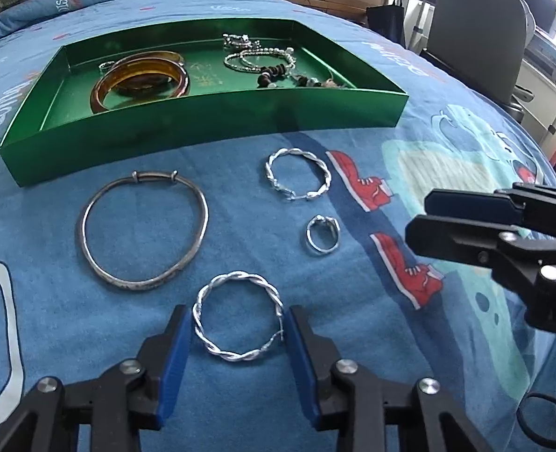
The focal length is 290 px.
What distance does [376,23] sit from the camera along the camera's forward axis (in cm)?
138.7

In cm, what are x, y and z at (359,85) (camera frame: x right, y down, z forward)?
(8.5, -13.9, 25.5)

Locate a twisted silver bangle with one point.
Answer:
(239,357)

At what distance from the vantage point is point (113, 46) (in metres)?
0.25

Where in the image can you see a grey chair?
(477,30)

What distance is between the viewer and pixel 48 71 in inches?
6.94

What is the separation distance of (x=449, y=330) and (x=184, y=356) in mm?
134

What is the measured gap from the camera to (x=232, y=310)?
0.386 ft

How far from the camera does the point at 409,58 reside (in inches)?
16.93

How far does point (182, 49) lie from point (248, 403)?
341 millimetres

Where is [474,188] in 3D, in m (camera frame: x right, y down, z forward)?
(0.172, -0.034, 0.205)

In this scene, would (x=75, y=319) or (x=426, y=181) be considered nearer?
(x=75, y=319)

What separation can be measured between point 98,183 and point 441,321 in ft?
0.68

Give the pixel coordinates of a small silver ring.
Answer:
(309, 238)

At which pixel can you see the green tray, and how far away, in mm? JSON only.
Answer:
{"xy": [197, 128], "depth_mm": 162}

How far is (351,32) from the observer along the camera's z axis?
479 mm

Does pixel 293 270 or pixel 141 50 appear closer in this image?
pixel 293 270

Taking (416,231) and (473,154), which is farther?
(473,154)

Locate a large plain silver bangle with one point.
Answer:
[136,284]

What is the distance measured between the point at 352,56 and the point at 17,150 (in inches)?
11.64

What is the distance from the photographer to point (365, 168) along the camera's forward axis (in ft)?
0.60

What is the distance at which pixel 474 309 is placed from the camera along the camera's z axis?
0.14 meters
